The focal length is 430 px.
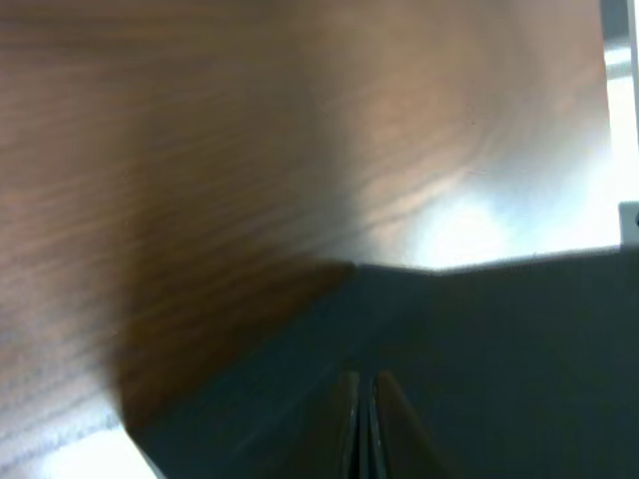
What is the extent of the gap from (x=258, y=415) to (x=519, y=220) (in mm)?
451

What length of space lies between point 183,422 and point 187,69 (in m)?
0.207

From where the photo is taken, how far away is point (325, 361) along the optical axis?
10.07 inches

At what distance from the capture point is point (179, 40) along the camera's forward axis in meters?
0.265

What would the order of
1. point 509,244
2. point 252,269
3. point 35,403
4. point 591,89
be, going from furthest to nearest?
point 591,89 → point 509,244 → point 252,269 → point 35,403

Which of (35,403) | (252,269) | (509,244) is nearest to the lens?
(35,403)

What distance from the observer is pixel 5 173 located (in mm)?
218

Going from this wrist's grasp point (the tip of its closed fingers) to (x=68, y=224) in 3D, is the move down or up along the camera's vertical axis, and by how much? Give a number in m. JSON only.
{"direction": "up", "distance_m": 0.042}

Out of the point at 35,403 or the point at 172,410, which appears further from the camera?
the point at 172,410

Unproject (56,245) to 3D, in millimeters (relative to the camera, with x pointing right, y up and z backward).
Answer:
(-133, -3, -232)

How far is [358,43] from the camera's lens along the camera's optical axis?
356 millimetres

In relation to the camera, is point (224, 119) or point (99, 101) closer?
point (99, 101)

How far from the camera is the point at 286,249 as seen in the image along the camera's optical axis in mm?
321

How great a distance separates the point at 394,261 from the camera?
39.6cm

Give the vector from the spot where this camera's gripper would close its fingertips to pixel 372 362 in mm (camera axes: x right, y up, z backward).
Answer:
(21, -34, -141)

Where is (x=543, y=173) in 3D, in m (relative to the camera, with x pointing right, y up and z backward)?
(0.322, 0.095, -0.591)

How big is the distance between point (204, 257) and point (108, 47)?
12.8 cm

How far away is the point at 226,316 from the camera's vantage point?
293mm

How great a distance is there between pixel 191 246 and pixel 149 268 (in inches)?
1.07

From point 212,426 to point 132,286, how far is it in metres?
0.090

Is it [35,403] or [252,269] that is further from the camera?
[252,269]

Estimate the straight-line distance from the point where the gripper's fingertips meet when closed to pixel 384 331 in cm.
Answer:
16.8

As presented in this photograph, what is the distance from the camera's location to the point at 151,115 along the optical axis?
0.258 meters

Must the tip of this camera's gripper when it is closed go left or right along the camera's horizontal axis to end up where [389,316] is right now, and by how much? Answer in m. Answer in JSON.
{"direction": "right", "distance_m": 0.037}

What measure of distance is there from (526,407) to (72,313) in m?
0.224

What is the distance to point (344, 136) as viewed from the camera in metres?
0.350

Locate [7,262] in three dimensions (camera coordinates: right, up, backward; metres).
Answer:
(-0.148, -0.011, -0.220)
